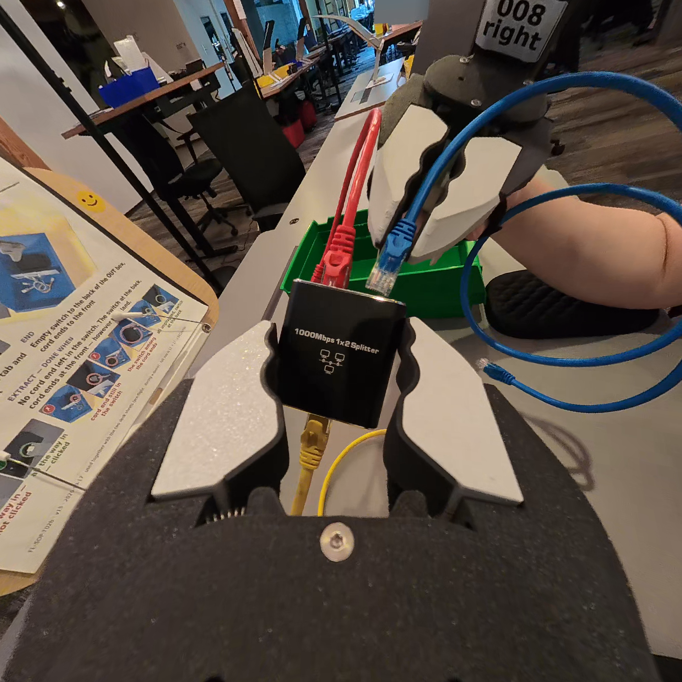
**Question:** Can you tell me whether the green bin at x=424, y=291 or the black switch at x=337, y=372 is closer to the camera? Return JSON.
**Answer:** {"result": "black switch"}

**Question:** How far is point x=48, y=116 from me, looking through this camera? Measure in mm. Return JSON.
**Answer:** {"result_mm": 3749}

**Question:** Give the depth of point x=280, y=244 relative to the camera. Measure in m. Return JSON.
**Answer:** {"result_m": 0.78}

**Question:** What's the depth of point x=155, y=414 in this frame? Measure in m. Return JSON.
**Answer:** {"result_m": 0.08}

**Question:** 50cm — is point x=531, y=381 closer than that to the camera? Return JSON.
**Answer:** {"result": true}

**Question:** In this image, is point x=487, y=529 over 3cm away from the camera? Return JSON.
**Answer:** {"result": true}

